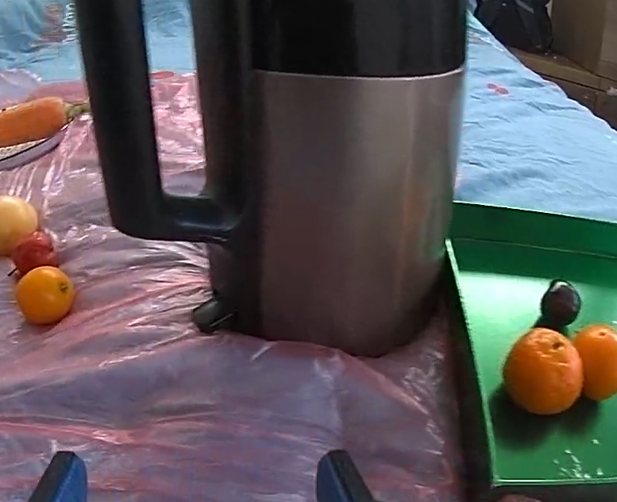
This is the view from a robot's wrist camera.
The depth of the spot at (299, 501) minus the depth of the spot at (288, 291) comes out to -0.06 meters.
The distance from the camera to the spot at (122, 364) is 0.24 meters.
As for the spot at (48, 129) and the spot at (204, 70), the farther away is the spot at (48, 129).
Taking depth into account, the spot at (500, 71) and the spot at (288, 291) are 0.81 meters apart.
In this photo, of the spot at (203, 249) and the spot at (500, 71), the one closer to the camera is the spot at (203, 249).
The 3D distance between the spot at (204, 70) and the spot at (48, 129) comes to 0.40 meters.
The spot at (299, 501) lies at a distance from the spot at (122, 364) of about 0.12 meters.
